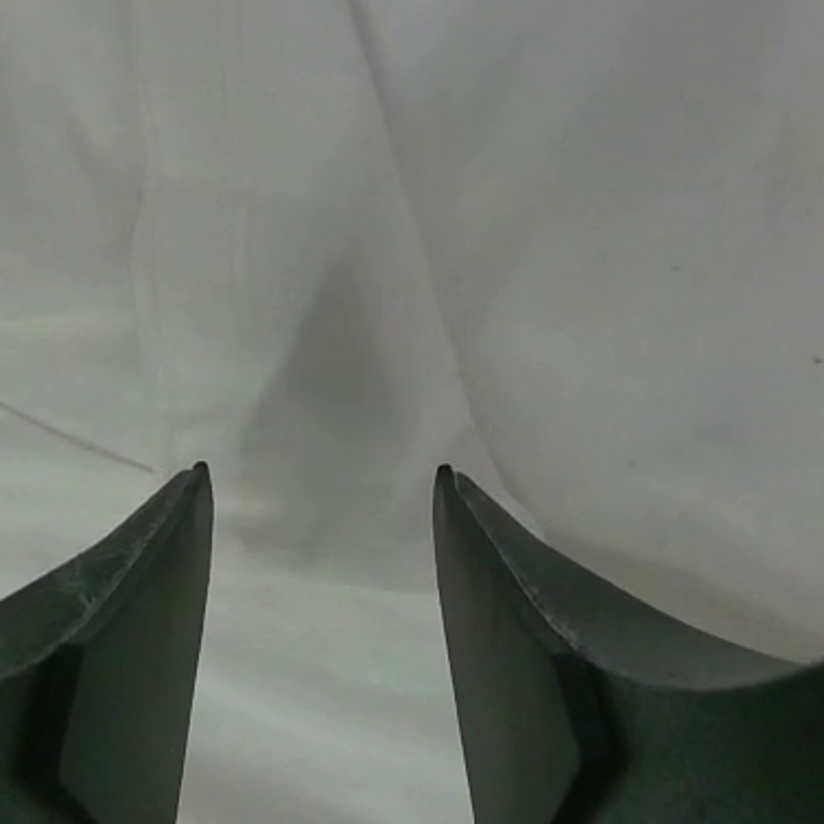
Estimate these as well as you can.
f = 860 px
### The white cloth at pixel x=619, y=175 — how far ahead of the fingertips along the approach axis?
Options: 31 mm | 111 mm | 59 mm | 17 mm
59 mm

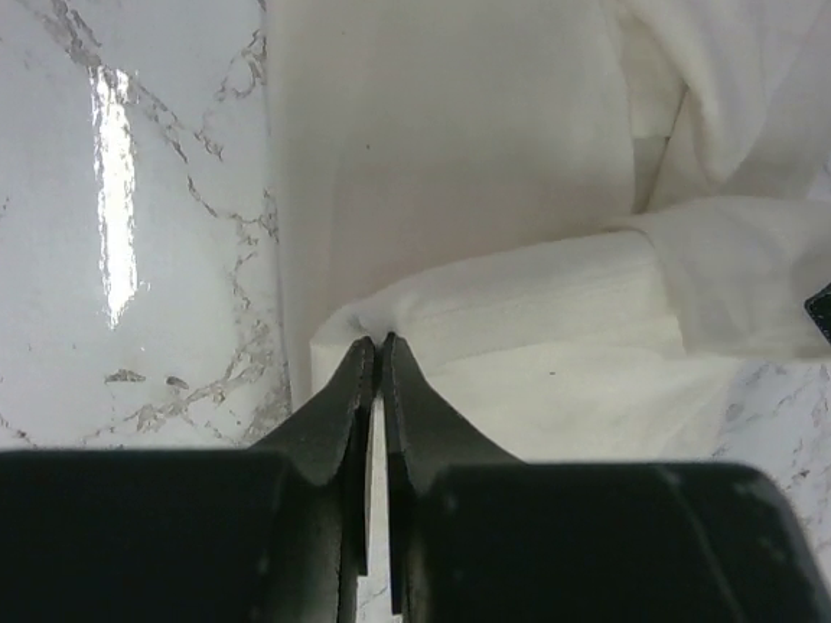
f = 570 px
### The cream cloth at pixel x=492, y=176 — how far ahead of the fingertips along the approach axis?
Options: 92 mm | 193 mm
92 mm

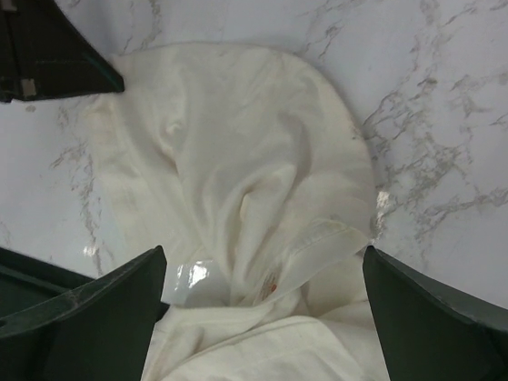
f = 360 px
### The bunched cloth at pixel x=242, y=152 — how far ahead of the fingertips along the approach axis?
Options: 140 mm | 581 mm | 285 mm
140 mm

